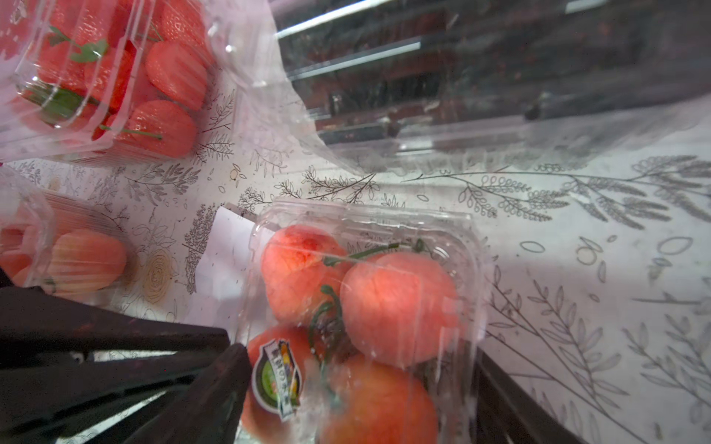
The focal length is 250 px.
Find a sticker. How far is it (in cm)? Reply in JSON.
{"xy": [277, 373], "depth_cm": 8.4}
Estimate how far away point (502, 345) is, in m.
0.099
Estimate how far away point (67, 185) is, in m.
0.298
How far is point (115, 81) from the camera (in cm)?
16.5
